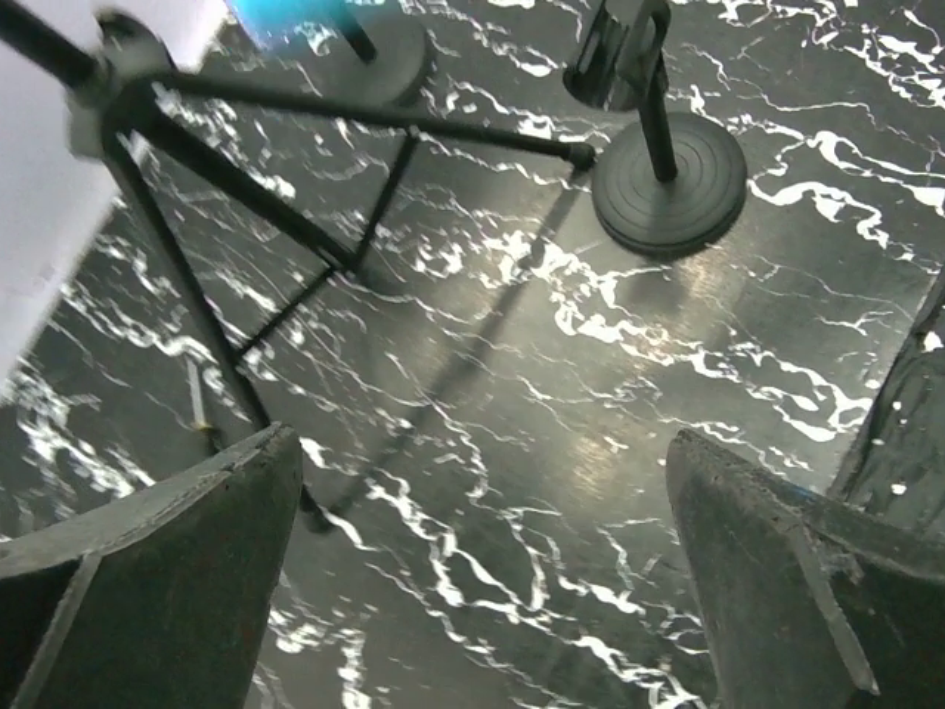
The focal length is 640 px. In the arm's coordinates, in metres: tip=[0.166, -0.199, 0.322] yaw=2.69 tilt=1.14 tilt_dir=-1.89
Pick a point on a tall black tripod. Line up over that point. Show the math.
Tall black tripod: at (114, 74)
Spot straight below the gripper: (613, 493)
Gap right in the image ≈ -0.202 m
Gap up in the image ≈ 0.184 m
Image right, in the arm's axes = (cos(yaw), sin(yaw)) = (cos(2.69), sin(2.69)) = (-0.900, 0.436)
Image up, in the arm's axes = (-sin(yaw), cos(yaw)) = (-0.436, -0.900)
Move = gap right · image right + gap up · image up = -0.202 · (-0.900, 0.436) + 0.184 · (-0.436, -0.900) = (0.102, -0.254) m
Target = tip + move = (0.166, -0.199) + (0.102, -0.254) = (0.268, -0.453) m
Length of the move = √(0.102² + (-0.254)²) = 0.274 m
Lined up already (within 0.02 m)? 0.274 ≥ 0.02, so no
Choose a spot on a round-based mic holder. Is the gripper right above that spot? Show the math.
Round-based mic holder: at (671, 169)
Spot straight below the gripper: (613, 493)
Gap right in the image ≈ 0.053 m
Gap up in the image ≈ 0.217 m
Image right, in the arm's axes = (cos(yaw), sin(yaw)) = (cos(2.69), sin(2.69)) = (-0.900, 0.436)
Image up, in the arm's axes = (-sin(yaw), cos(yaw)) = (-0.436, -0.900)
Move = gap right · image right + gap up · image up = 0.053 · (-0.900, 0.436) + 0.217 · (-0.436, -0.900) = (-0.142, -0.172) m
Target = tip + move = (0.166, -0.199) + (-0.142, -0.172) = (0.024, -0.371) m
Length of the move = √((-0.142)² + (-0.172)²) = 0.223 m
Lined up (within 0.02 m)? 0.223 ≥ 0.02, so no
